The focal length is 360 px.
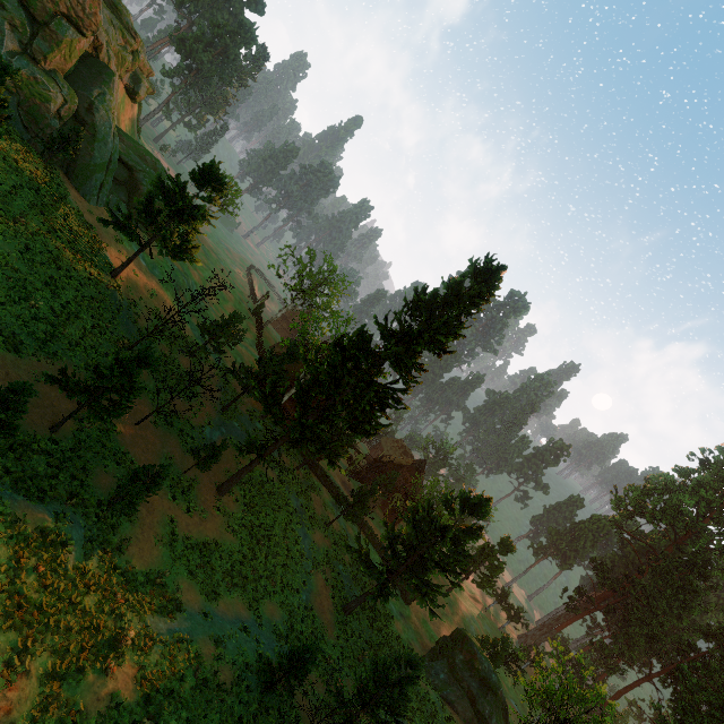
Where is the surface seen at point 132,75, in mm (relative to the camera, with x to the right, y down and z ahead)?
(-26202, -32802, 41406)

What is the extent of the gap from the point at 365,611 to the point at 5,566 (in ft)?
84.2

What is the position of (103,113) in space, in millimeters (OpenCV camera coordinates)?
(-21109, -20278, 29562)

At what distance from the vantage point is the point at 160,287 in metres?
35.4

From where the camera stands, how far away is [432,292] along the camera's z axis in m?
22.5

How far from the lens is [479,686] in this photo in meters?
28.7

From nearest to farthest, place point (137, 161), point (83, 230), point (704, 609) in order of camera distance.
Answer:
point (83, 230) → point (137, 161) → point (704, 609)

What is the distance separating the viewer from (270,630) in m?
21.3

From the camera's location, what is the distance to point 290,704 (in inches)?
699

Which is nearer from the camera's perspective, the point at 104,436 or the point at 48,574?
the point at 48,574

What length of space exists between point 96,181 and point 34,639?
33.3 metres

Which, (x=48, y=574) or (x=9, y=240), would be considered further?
(x=9, y=240)

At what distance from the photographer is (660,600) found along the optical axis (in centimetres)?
4772

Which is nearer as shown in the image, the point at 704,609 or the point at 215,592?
the point at 215,592

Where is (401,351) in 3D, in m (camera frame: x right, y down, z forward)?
(2.38, -0.66, 22.11)

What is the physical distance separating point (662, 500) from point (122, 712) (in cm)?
7073

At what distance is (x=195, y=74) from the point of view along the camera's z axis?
70.4 metres

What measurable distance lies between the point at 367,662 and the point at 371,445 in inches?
1810

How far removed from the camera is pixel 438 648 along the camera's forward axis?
32688mm

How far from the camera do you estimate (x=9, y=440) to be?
14.7m

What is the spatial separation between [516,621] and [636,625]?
15.6 metres

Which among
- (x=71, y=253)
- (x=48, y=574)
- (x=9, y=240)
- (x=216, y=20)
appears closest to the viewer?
(x=48, y=574)

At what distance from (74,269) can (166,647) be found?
72.7 feet
